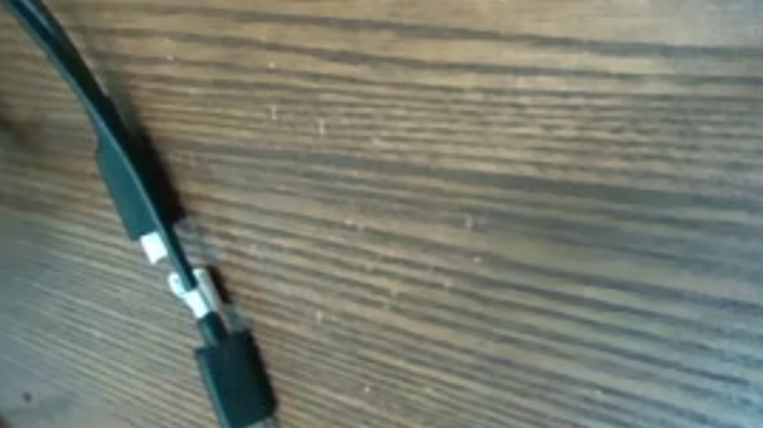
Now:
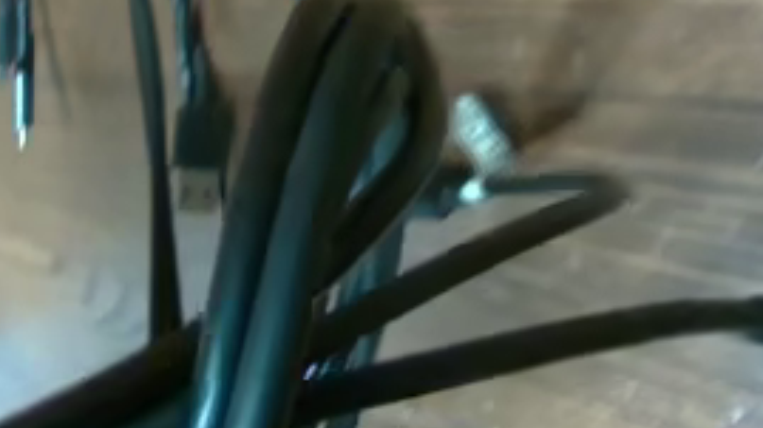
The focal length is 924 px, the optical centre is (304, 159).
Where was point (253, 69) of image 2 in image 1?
[39, 115]
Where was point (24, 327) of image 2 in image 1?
out of view
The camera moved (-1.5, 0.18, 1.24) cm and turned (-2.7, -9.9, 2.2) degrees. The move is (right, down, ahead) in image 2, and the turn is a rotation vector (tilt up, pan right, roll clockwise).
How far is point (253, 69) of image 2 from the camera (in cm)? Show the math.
In image 1: (39, 115)
Lens distortion: small
Without the rotation = (39, 115) rotated by (2.7, 9.9, -2.2) degrees = (202, 80)
Disparity in x = 202 - 253 = -51 px
Pixels from centre = 202 - 304 = -102 px
Depth = (focal length × move right - pixels from centre × move ahead) / disparity = (924 × (-1.5) - (-102) × 1.24) / (-51) = (-1386 - (-126.48)) / (-51) = -1259.52 / (-51) = 24.7 cm
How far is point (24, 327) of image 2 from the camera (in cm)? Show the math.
In image 1: out of view, so can't triangulate
Estimated depth ≈ 52.2 cm
